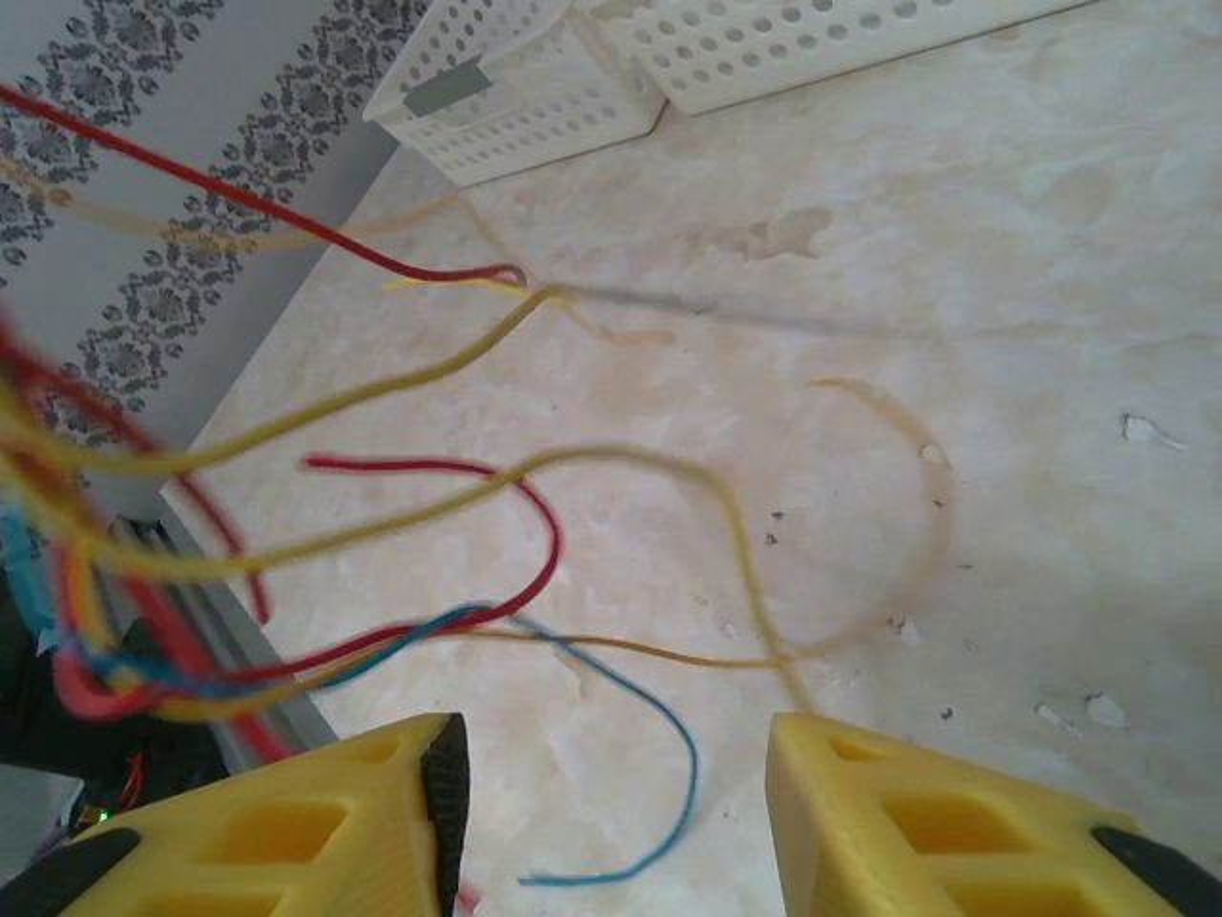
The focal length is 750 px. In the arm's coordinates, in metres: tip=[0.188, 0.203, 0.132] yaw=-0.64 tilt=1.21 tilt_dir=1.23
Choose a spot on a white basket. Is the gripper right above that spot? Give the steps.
White basket: at (566, 94)
Where the gripper would land: (934, 878)
Error right in the picture: about -0.082 m
Error up in the picture: about 0.379 m
Picture right, in the arm's axes = (cos(yaw), sin(yaw)) = (cos(-0.64), sin(-0.64)) = (0.802, -0.597)
Picture up, in the arm's axes = (-sin(yaw), cos(yaw)) = (0.597, 0.802)
Move = error right * picture right + error up * picture up = -0.082 * (0.802, -0.597) + 0.379 * (0.597, 0.802) = (0.160, 0.353) m
Target = tip + move = (0.188, 0.203) + (0.160, 0.353) = (0.348, 0.556) m
Distance to move = sqrt(0.160^2 + 0.353^2) = 0.388 m
Lined up (within 0.02 m)? 0.388 >= 0.02, so no
